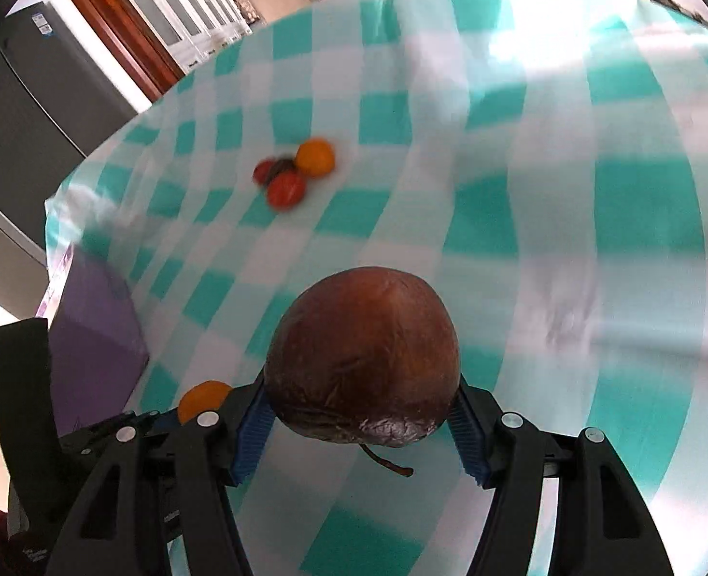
How far into the scene is pixel (x=109, y=260), counting from the camera? Give it in cm.
=> 35.2
What's the distance between pixel (x=128, y=338) and pixel (x=109, y=260)? Give it in cm.
=> 21.4
Estimate depth: pixel (x=494, y=473). Give it in cm.
=> 5.7
What's the difference between how far pixel (x=484, y=168) is and how far pixel (x=382, y=374) is from the camera? Give it in cm.
=> 10.6
Estimate how far from the lens pixel (x=600, y=228) is. Give it in cm.
=> 10.5
Please tell me the depth of pixel (x=128, y=338) as seen from the camera. Give it in cm.
=> 23.9
I need the actual distance from pixel (x=484, y=168) to pixel (x=600, y=228), not the on-screen one. Give it in cm.
=> 9.5
